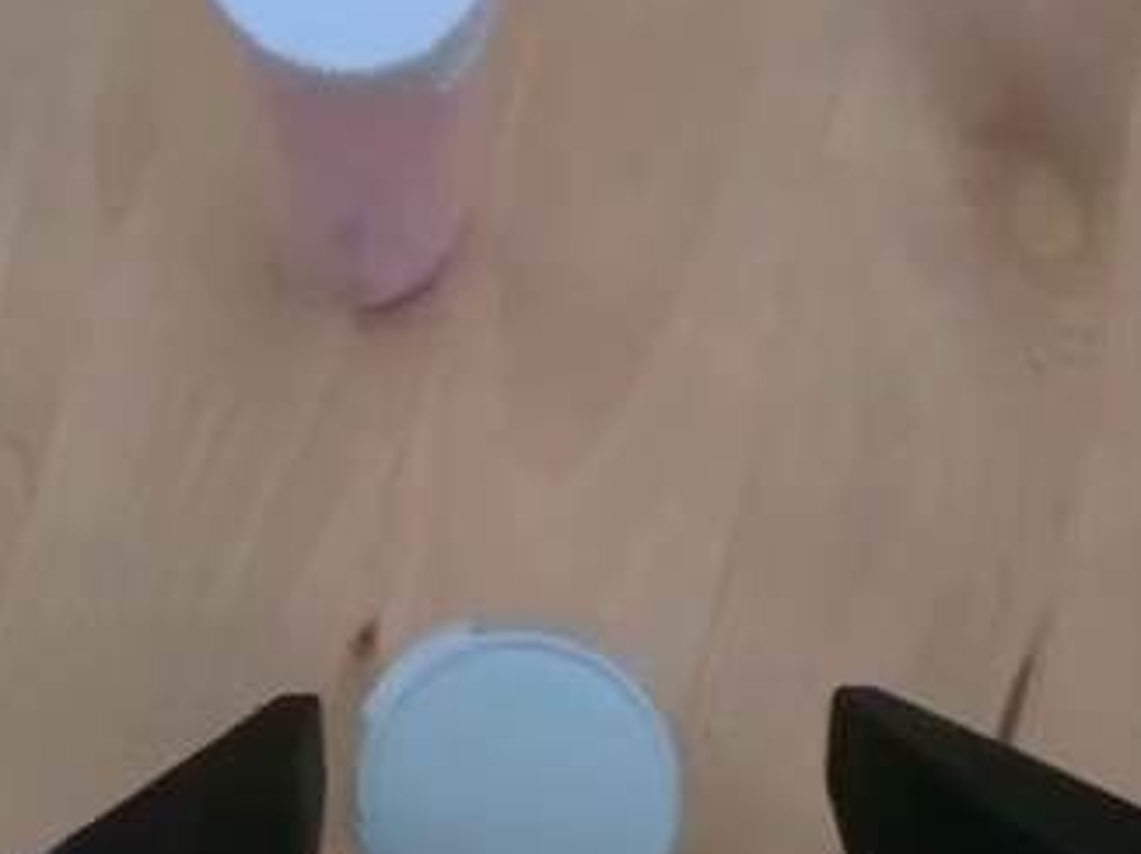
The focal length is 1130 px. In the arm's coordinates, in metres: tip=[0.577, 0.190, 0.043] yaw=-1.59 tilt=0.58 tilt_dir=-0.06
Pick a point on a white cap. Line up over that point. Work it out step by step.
White cap: at (523, 771)
Going straight down, the gripper lands at: (593, 747)
Gap right in the image ≈ -0.008 m
Gap up in the image ≈ -0.003 m
Image right, in the arm's axes = (cos(yaw), sin(yaw)) = (cos(-1.59), sin(-1.59)) = (-0.019, -1.000)
Image up, in the arm's axes = (-sin(yaw), cos(yaw)) = (1.000, -0.019)
Move = gap right × image right + gap up × image up = -0.008 × (-0.019, -1.000) + (-0.003) × (1.000, -0.019) = (-0.003, 0.008) m
New position = tip + move = (0.577, 0.190) + (-0.003, 0.008) = (0.574, 0.198) m
Distance to move = √((-0.003)² + 0.008²) = 0.009 m
Lined up already (within 0.02 m)? 0.009 < 0.02, so yes
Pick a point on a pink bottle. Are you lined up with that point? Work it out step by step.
Pink bottle: at (358, 1)
Going straight down, the gripper lands at: (593, 747)
Gap right in the image ≈ -0.022 m
Gap up in the image ≈ 0.060 m
Image right, in the arm's axes = (cos(yaw), sin(yaw)) = (cos(-1.59), sin(-1.59)) = (-0.019, -1.000)
Image up, in the arm's axes = (-sin(yaw), cos(yaw)) = (1.000, -0.019)
Move = gap right × image right + gap up × image up = -0.022 × (-0.019, -1.000) + 0.060 × (1.000, -0.019) = (0.060, 0.021) m
New position = tip + move = (0.577, 0.190) + (0.060, 0.021) = (0.637, 0.211) m
Distance to move = √(0.060² + 0.021²) = 0.064 m
Lined up (within 0.02 m)? 0.064 ≥ 0.02, so no
